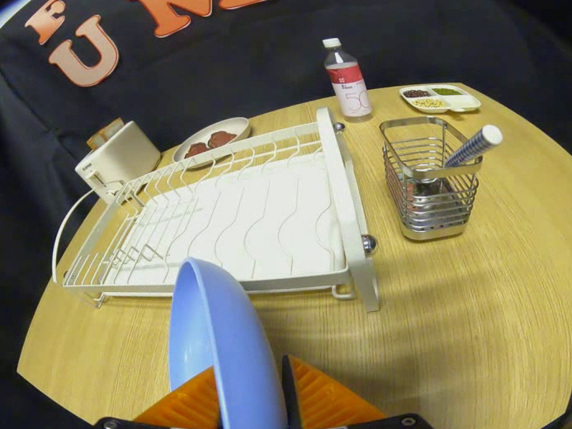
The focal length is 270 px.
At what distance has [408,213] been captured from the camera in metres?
0.227

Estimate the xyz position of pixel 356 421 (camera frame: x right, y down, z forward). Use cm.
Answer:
(2.9, 8.3, 6.7)

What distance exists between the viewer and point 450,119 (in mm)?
391

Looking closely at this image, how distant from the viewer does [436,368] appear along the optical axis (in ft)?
0.495

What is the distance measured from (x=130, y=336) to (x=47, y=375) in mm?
280

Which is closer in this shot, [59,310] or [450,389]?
[450,389]

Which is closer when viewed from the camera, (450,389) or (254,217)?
(450,389)

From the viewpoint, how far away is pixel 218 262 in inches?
11.94

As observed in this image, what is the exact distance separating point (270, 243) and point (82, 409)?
0.382 metres

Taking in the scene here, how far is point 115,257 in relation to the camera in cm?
37.6

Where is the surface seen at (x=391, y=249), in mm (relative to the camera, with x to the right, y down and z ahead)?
(105, 37, 252)

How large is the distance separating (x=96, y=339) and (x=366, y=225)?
403 millimetres

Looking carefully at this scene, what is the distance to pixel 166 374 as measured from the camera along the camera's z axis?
0.687 ft

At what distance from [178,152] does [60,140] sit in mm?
643

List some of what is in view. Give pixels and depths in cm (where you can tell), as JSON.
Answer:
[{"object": "bottle", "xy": [347, 79], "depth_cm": 39.6}, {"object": "white dish rack", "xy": [234, 223], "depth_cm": 34.7}, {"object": "spoon", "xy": [469, 149], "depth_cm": 14.3}, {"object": "blue plate", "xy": [221, 355], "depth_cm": 8.3}, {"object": "wire basket", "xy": [432, 182]}]

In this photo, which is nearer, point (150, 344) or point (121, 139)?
point (150, 344)

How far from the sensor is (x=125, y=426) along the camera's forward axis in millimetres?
48

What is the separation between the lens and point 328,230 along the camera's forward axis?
0.288m
